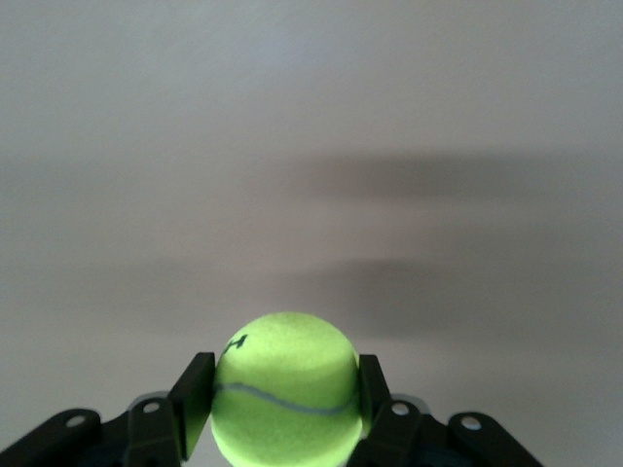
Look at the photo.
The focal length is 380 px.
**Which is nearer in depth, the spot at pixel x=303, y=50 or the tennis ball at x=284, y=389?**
The tennis ball at x=284, y=389.

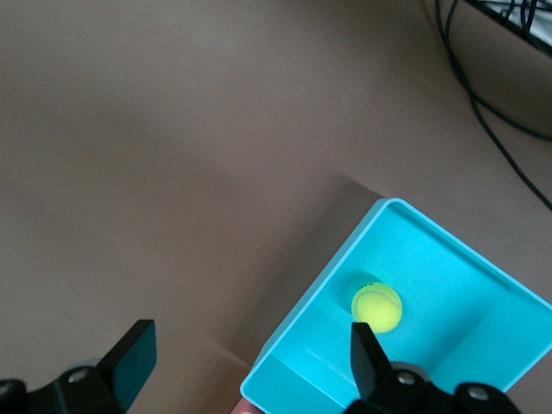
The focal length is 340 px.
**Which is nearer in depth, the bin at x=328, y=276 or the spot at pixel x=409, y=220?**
The bin at x=328, y=276.

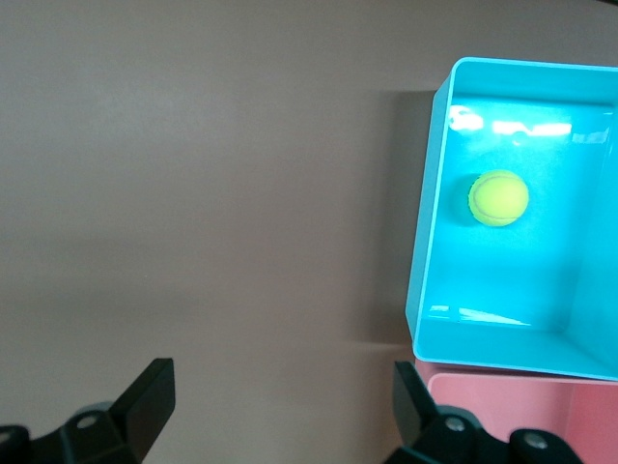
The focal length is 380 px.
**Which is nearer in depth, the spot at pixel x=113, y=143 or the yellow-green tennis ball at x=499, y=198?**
The yellow-green tennis ball at x=499, y=198.

